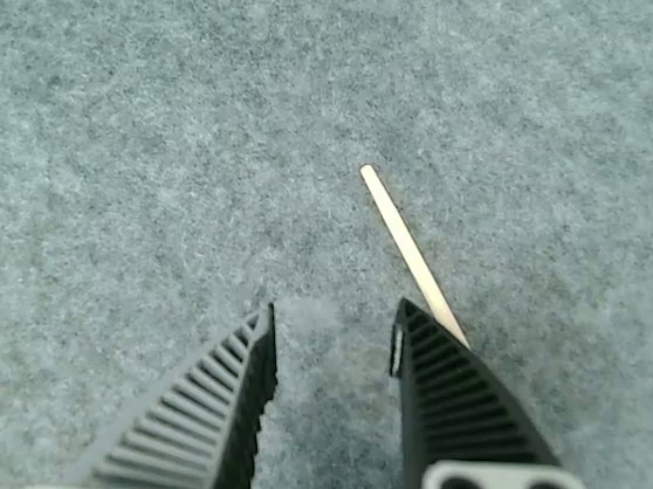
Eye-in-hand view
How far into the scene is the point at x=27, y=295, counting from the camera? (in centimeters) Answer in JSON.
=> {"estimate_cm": 15.9}
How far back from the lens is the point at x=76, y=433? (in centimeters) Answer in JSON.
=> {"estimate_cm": 14.8}
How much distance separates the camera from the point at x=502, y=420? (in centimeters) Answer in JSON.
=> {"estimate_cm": 8.9}
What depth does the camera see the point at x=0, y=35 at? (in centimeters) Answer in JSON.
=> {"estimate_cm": 18.8}
